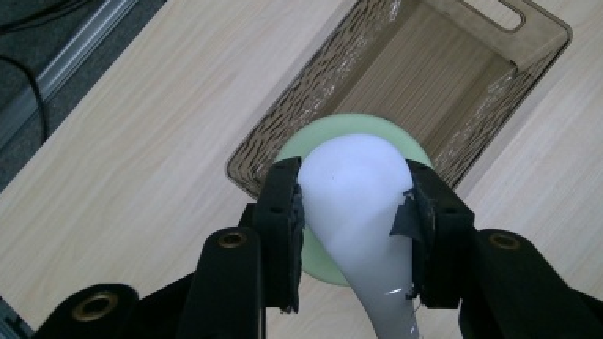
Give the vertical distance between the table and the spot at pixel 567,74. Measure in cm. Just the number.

0.0

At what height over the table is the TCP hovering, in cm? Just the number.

23.3

